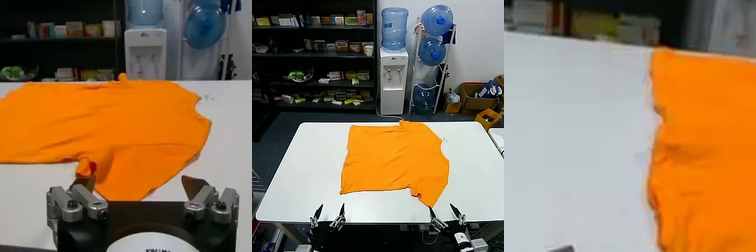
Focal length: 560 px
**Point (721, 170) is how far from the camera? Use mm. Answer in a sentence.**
The camera is 451 millimeters from point (721, 170).

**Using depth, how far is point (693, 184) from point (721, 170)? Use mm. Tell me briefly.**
Somewhere around 37 millimeters.

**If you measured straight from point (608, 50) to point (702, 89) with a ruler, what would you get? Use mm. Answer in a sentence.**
They're about 165 millimeters apart.

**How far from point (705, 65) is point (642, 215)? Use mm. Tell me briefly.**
Around 352 millimeters.

